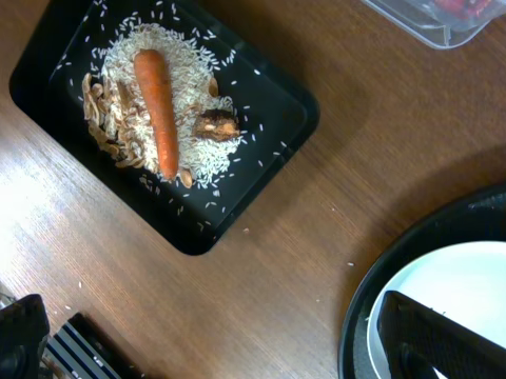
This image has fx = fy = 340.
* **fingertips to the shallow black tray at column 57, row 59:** 37.0 centimeters.
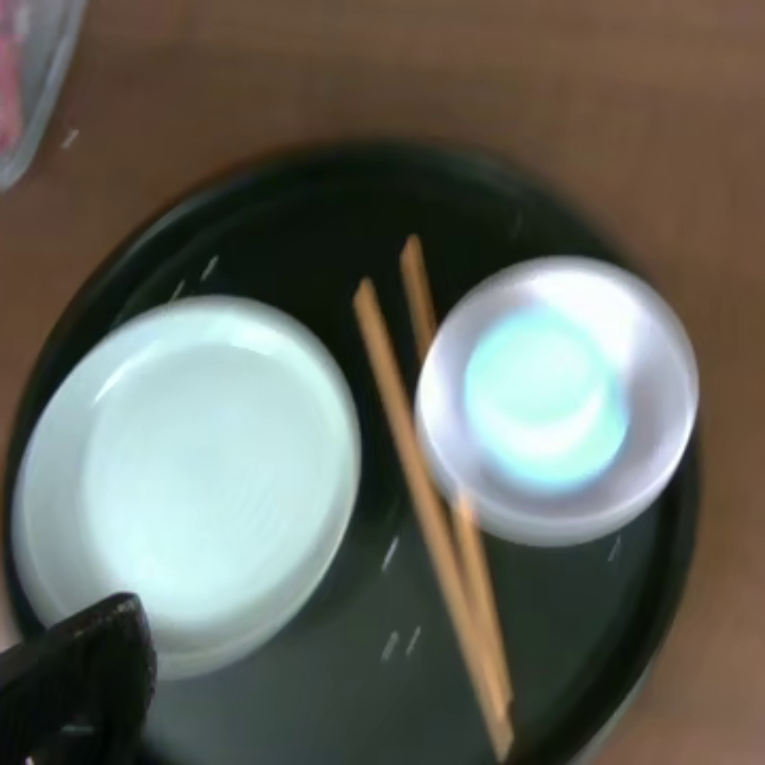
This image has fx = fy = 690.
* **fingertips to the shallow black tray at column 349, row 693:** 26.7 centimeters.
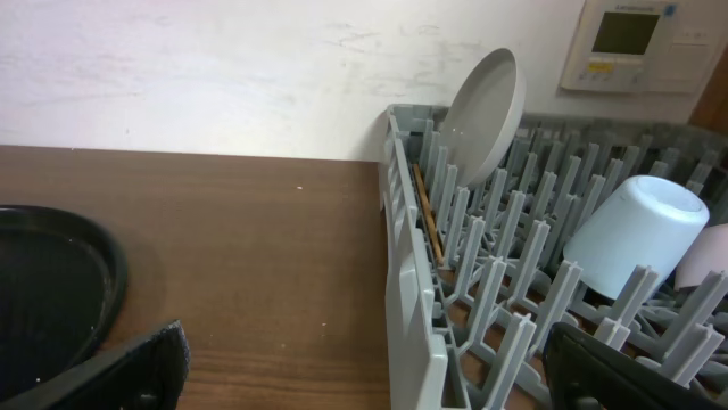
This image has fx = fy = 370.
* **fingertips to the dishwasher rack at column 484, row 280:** 19.0 centimeters.
